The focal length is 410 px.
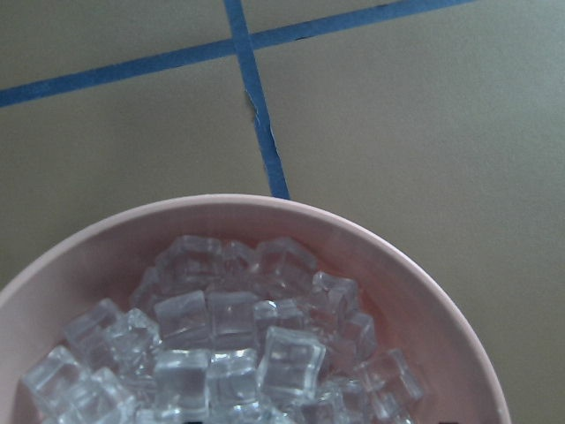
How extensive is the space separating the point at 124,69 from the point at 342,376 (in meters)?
0.208

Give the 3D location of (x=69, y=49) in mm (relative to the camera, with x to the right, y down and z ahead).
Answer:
(-127, -95, 241)

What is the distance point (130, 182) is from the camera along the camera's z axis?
9.37 inches

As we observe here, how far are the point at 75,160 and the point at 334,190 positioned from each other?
0.152 metres

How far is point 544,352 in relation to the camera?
0.243 meters

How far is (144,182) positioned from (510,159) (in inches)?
8.71

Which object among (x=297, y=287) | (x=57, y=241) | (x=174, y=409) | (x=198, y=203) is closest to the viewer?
(x=198, y=203)

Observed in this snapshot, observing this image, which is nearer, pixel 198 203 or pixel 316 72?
pixel 198 203

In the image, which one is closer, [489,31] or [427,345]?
[427,345]

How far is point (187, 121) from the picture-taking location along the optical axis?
24.2cm

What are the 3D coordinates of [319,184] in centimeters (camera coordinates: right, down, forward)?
(2.1, -1.6, 24.3)

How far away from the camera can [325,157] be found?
0.244m

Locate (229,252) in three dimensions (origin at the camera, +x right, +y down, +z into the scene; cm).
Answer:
(-2.6, 2.0, 19.2)

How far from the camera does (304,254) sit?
0.620 ft

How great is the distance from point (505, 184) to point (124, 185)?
0.228 metres

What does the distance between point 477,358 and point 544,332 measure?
0.137 m

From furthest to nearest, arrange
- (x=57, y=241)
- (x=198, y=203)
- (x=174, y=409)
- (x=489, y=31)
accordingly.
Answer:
(x=489, y=31) → (x=57, y=241) → (x=174, y=409) → (x=198, y=203)

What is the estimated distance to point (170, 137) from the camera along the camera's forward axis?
0.790 feet

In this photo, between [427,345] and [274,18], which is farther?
[274,18]

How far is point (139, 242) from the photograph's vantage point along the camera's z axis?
0.552 ft

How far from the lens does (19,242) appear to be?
0.233 meters

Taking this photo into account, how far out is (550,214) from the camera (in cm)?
24.9

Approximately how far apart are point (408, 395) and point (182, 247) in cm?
12.5
